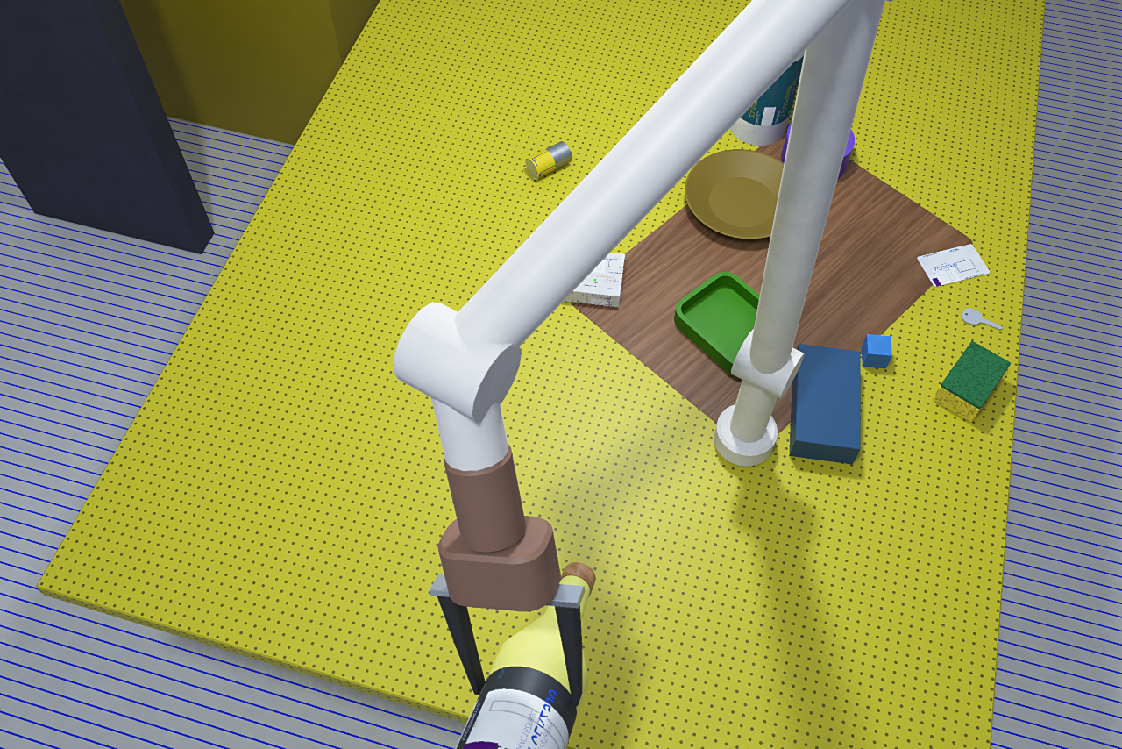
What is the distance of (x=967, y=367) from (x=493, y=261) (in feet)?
2.09

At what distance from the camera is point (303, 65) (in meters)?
2.29

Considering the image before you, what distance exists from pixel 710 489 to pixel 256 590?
54.6cm

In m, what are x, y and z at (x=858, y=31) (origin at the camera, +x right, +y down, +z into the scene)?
(0.188, -0.217, 0.676)

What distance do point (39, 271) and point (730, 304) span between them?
162.3cm

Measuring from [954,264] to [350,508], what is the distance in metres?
0.88

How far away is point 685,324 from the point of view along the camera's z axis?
4.589 feet

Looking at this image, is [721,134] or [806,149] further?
[806,149]

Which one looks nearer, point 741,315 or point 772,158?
point 741,315

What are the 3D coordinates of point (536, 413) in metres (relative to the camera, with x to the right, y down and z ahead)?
(-0.032, 0.049, 1.351)

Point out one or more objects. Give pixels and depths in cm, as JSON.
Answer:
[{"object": "tray", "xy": [719, 317], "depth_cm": 142.9}, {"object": "battery", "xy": [549, 160], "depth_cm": 154.5}]

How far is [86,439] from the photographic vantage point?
6.871ft

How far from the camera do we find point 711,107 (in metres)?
0.63

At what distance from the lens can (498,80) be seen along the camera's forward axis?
65.99 inches

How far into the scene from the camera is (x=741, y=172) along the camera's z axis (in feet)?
5.13

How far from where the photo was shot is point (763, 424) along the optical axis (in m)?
1.26

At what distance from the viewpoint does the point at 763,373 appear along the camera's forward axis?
1155 millimetres

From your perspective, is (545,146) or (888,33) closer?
(545,146)
